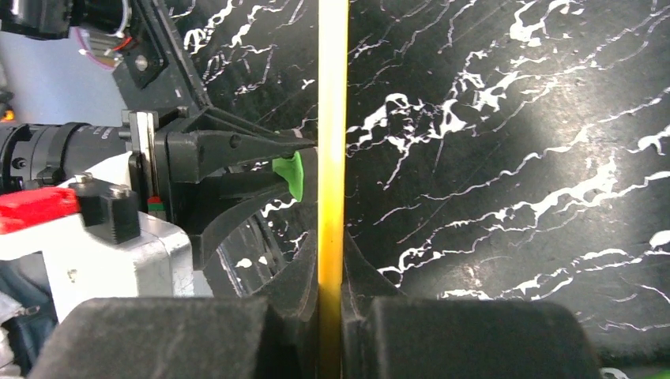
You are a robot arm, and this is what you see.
The estimated depth of the spot at pixel column 468, row 105 from the camera is 29 cm.
The distance of the spot at pixel column 468, row 105 from the spot at pixel column 249, row 327 is about 29 cm.
The estimated depth of the spot at pixel column 249, row 327 from the camera is 3 cm.
The photo places the spot at pixel column 473, row 244 at a depth of 31 cm.
The camera is separated from the spot at pixel column 234, row 212 by 21 cm.
From where the picture was taken, the spot at pixel column 88, row 99 is about 54 cm away.
The spot at pixel column 336, row 71 and the spot at pixel column 526, row 270 sit about 28 cm from each other.
